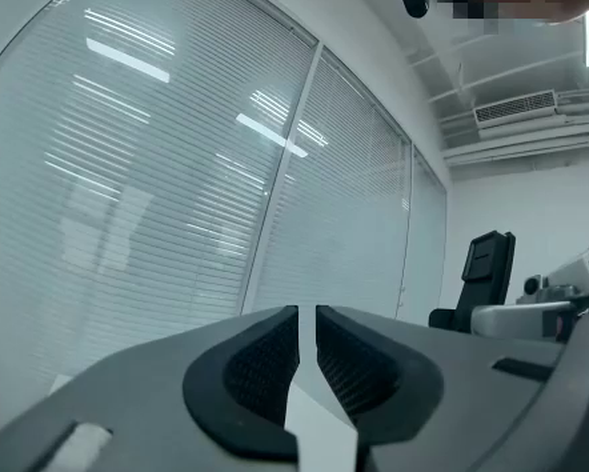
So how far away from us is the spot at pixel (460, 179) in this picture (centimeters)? 202.1 cm.
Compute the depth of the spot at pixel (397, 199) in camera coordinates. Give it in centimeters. It's 123.3 cm away.
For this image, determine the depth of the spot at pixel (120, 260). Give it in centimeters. Roughly 44.9 cm from the viewpoint.
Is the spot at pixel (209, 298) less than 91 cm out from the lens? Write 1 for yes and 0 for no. 1
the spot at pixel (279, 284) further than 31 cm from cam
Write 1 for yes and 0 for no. 1
